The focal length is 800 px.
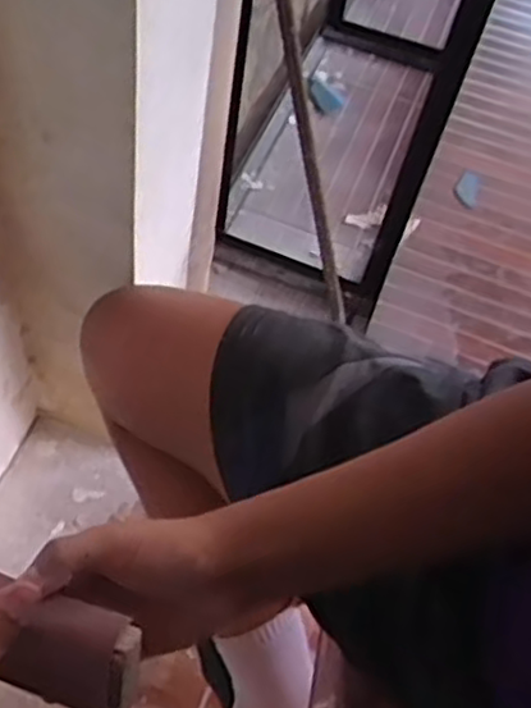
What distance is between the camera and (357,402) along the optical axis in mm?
594

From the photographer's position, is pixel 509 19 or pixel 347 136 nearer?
pixel 347 136

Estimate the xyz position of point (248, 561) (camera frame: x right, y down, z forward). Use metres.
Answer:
(-0.010, 0.109, 0.444)

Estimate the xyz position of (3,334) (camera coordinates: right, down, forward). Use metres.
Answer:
(-0.297, -0.022, 0.892)

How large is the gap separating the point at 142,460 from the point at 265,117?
38.57 inches

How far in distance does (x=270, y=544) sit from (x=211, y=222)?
67.0cm

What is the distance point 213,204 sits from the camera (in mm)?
1029

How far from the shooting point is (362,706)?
1.940 feet

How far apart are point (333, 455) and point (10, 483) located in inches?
25.36

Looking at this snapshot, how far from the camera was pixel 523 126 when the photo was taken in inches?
63.68

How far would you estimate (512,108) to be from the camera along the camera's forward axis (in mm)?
1641

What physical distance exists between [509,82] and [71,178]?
129.8 cm

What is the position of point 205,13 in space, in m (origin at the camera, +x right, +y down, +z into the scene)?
(-0.052, -0.297, 0.674)

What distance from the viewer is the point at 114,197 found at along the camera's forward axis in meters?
0.675

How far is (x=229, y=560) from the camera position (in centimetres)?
44.2

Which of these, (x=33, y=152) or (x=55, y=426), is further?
(x=55, y=426)

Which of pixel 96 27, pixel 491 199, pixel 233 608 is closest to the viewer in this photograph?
pixel 233 608

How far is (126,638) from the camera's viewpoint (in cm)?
39.1

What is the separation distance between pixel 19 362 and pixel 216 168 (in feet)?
1.114

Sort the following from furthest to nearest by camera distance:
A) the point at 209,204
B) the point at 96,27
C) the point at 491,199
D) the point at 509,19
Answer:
the point at 509,19 → the point at 491,199 → the point at 209,204 → the point at 96,27

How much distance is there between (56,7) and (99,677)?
41.3 centimetres

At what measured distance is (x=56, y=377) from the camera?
40.24 inches

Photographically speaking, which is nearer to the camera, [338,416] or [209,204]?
[338,416]
